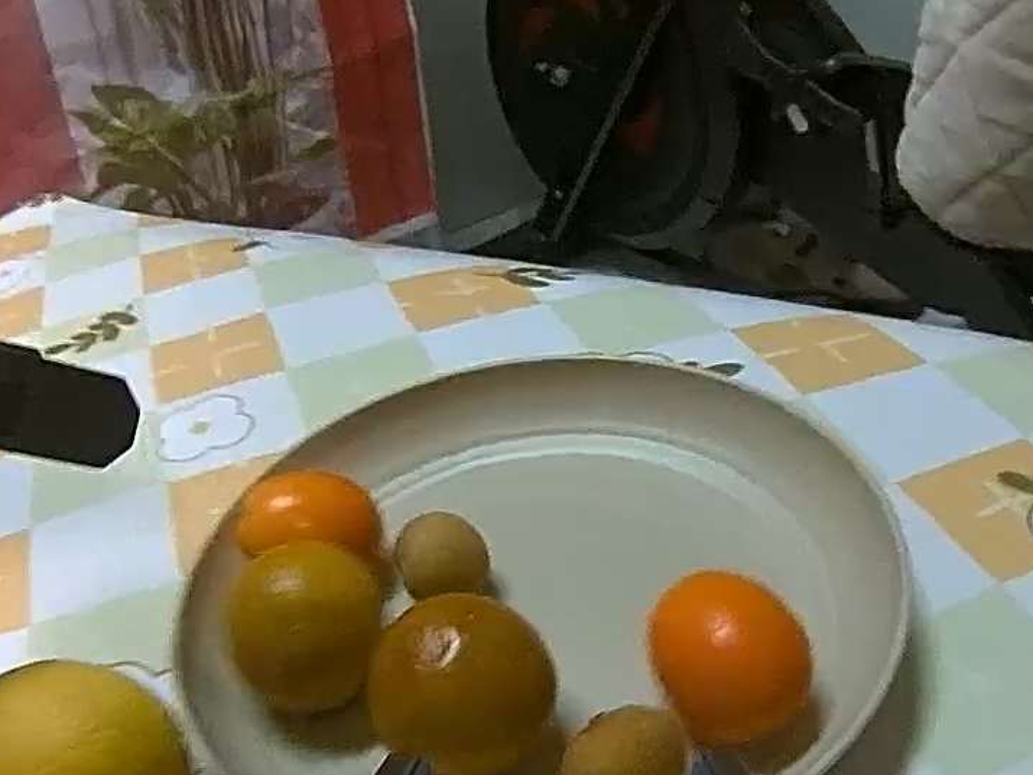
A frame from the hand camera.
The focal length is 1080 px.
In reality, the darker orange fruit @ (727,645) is 34 millimeters wide.
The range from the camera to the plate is 338 millimeters.
